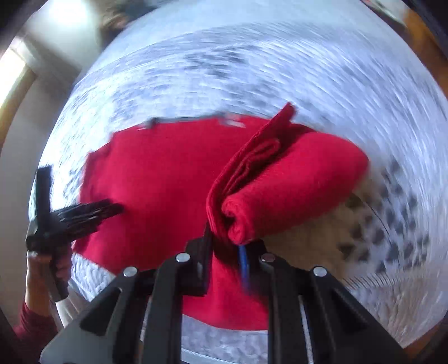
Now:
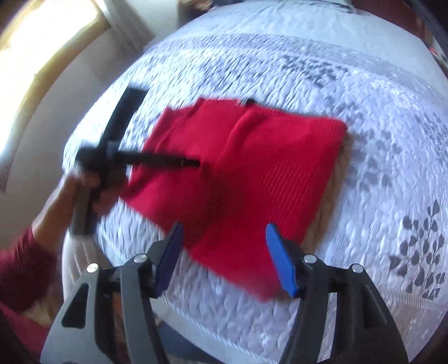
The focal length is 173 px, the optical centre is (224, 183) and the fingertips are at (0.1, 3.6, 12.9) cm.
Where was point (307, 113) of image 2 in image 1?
[214, 113]
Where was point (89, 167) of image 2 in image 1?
[38, 249]
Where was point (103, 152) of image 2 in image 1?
[41, 236]
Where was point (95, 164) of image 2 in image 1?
[40, 246]
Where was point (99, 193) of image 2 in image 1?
[55, 266]
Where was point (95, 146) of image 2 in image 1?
[35, 232]
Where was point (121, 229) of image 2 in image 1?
[88, 276]
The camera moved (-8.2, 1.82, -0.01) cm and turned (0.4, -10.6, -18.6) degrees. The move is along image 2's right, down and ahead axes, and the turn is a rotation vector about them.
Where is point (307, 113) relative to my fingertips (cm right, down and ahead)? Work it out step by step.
In image 1: (214, 113)
Lens distortion: too large to triangulate
Depth by eye: about 27.4 cm
Right of the camera: about 15.3 cm
Down from the camera: about -13.0 cm
From the fingertips = (right, down, depth) - fingertips = (15.3, -13.0, 27.4) - (0.1, 3.6, 12.9) = (15.2, -16.6, 14.5) cm
Between the fingers? no
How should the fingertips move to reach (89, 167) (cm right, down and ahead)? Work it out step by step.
In image 1: (38, 249)
Lens distortion: too large to triangulate
Depth by eye: about 14.4 cm
Right of the camera: about -14.7 cm
Down from the camera: about -1.8 cm
From the fingertips = (right, down, depth) - fingertips = (-14.7, -1.8, 14.4) - (0.1, 3.6, 12.9) = (-14.8, -5.4, 1.5) cm
Between the fingers? no
